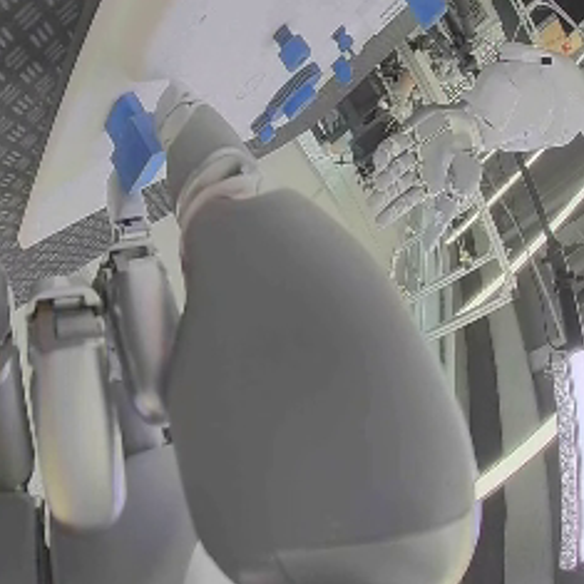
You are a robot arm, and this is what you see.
Query: how about the spot at pixel (26, 209), is it farther than 21 centimeters from the camera
Result: No
Query: Estimate depth: the spot at pixel (463, 18). Report lengths in centimetres. Just the number.
Result: 73.1
Query: please estimate depth for the spot at pixel (26, 227)
Report lengths in centimetres. Just the number.
Result: 13.1
Query: Measure the spot at pixel (55, 43) to the spot at pixel (103, 45), straight line. Report lengths in centimetres. Just the number.
Result: 1.4
Query: Which one is closer to the lens, the spot at pixel (127, 70) or the spot at pixel (55, 43), in this image?
Result: spot at pixel (55, 43)
Query: Please determine how far apart the spot at pixel (26, 227) and the spot at pixel (127, 70) are. Report lengths in centimetres. Just the number.
Result: 9.4
